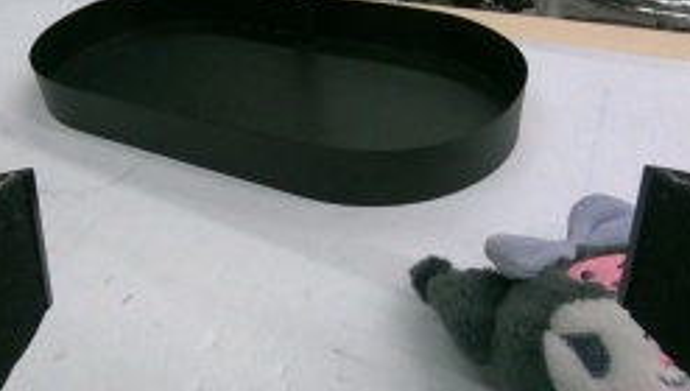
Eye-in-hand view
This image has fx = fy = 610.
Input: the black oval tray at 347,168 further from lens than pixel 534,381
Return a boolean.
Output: True
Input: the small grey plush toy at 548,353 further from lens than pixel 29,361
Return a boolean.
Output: False
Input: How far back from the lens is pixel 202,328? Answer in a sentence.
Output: In camera coordinates, pixel 202,328 has a depth of 21.9cm.
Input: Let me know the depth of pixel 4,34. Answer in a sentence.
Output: Seen from the camera, pixel 4,34 lies at a depth of 44.4cm.
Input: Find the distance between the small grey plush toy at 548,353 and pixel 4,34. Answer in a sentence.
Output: Going straight from the small grey plush toy at 548,353 to pixel 4,34 covers 45.8cm.
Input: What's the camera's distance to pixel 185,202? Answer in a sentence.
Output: Along the camera's viewing axis, pixel 185,202 is 27.6cm out.
